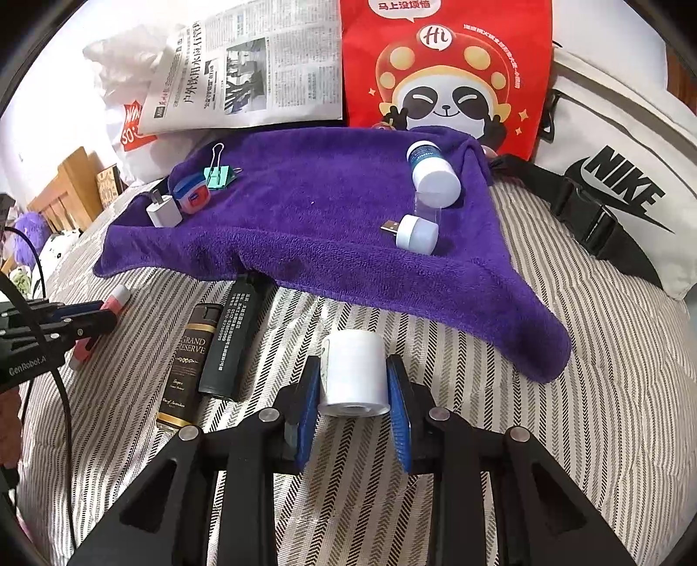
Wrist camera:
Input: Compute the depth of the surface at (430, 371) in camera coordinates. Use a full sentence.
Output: Seen from the camera, the surface at (430, 371) lies at a depth of 12.3 cm.
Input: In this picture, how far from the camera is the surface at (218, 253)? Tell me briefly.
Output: The depth of the surface at (218, 253) is 14.8 cm.
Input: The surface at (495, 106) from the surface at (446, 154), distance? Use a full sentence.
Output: Between the surface at (495, 106) and the surface at (446, 154), the distance is 8.7 cm.
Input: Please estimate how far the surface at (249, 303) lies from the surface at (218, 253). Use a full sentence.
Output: The actual distance between the surface at (249, 303) and the surface at (218, 253) is close to 3.9 cm.
